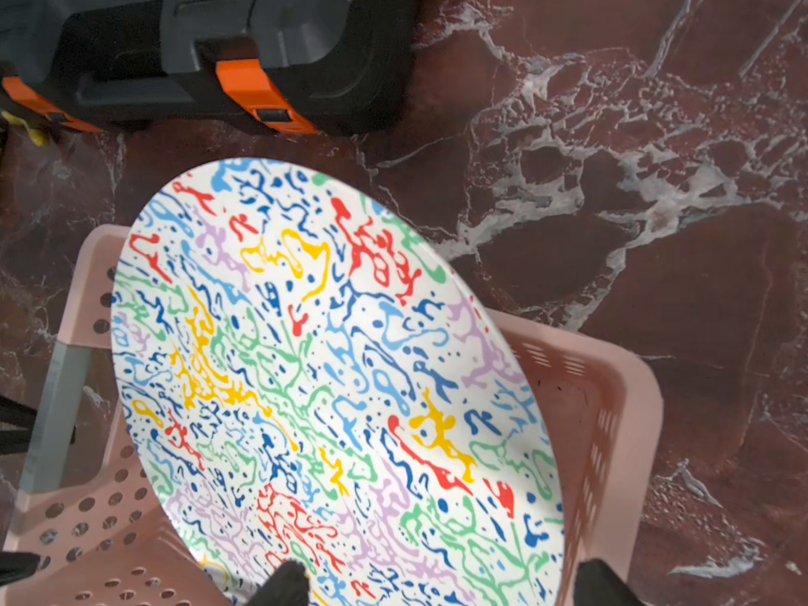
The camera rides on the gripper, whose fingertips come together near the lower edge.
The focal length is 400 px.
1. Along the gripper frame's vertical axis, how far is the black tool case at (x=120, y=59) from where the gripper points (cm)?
Up 13.4 centimeters
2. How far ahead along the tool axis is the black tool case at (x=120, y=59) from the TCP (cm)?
29.7 centimeters
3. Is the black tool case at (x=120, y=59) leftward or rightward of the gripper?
Left
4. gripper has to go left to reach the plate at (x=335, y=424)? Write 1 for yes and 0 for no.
1
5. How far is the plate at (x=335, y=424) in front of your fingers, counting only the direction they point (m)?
0.082 meters
